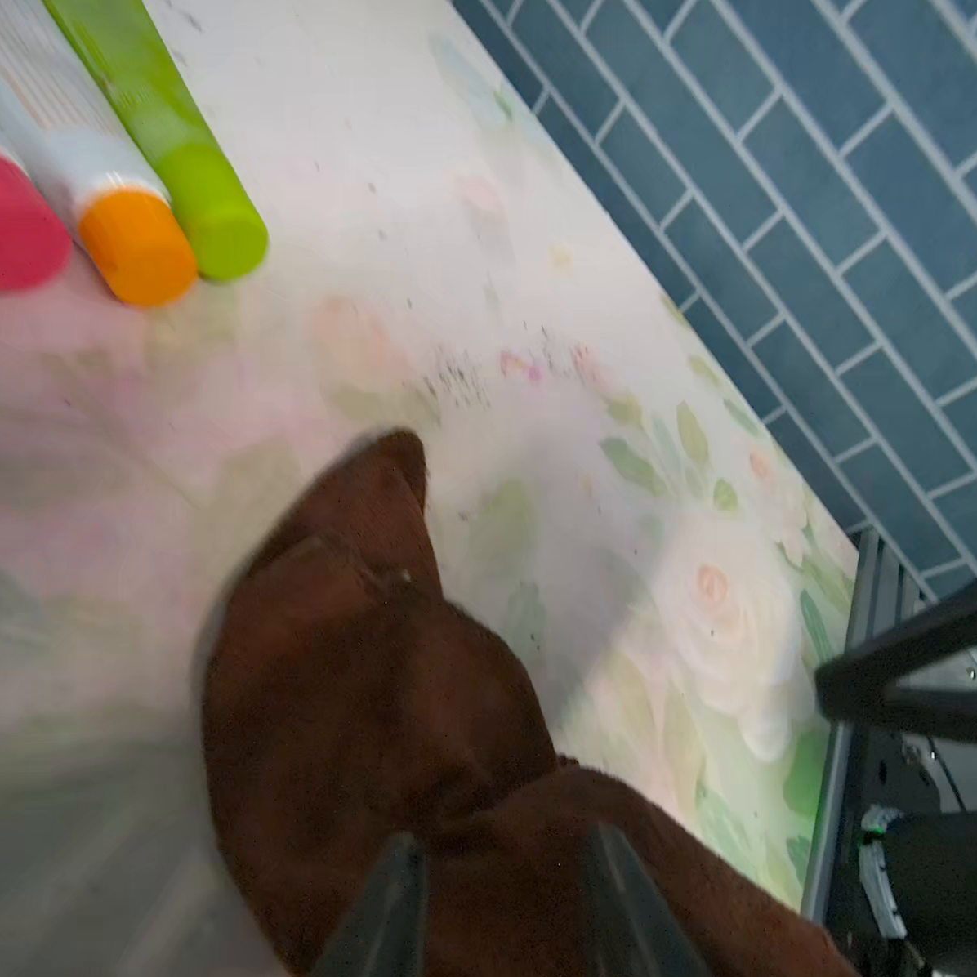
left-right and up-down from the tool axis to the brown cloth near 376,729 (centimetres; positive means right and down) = (-4, 3)
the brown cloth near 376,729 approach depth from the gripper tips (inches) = 2
